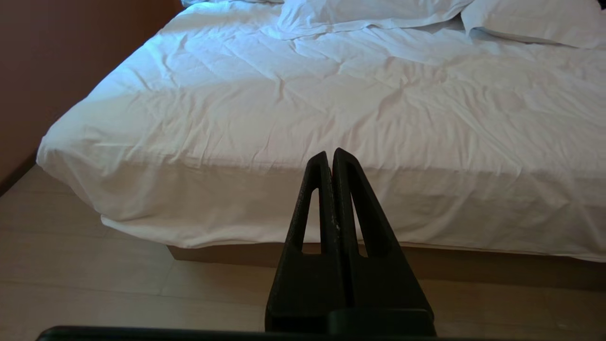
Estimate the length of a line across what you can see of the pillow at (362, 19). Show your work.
True size ≈ 59.7 cm
Opposite edges: (278, 19), (448, 19)
Apparent size = 448 - 278 = 170 px
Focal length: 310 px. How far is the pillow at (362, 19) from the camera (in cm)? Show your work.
Distance = focal length * true size / apparent size = 310 * 59.7 / 170 = 108.9 cm
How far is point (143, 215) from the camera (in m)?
0.788
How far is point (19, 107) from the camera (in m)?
1.471
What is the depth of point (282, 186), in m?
0.671
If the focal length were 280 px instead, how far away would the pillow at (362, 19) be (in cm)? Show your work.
Distance = focal length * true size / apparent size = 280 * 59.7 / 170 = 98.3 cm
